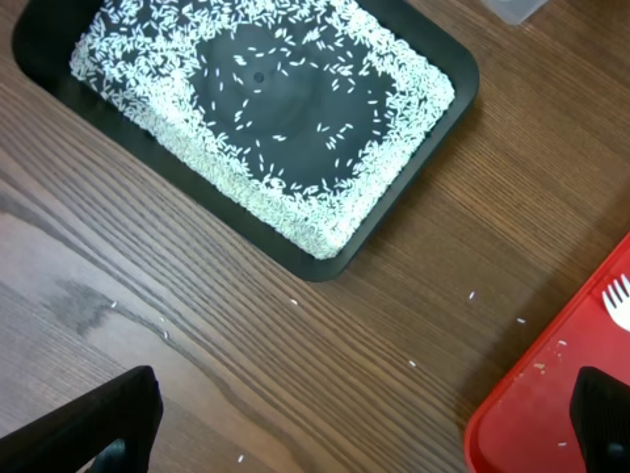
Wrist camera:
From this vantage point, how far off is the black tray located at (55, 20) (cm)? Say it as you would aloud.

Twenty-nine centimetres.

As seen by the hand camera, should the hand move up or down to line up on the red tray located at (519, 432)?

Down.

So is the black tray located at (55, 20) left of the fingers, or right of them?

Left.

